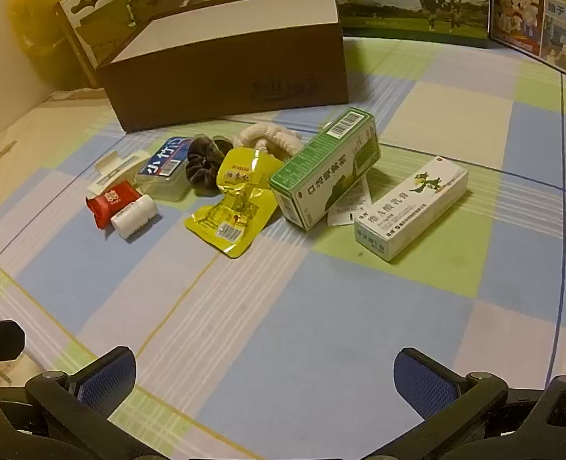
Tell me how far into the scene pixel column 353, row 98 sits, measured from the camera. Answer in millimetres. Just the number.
523
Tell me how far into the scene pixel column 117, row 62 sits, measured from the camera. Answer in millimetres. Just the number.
479
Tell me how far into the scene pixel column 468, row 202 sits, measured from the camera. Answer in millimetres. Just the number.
357
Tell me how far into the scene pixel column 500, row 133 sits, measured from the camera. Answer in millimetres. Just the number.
427
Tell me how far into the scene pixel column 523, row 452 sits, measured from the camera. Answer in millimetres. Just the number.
52
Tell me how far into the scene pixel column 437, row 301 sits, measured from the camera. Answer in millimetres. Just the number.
290
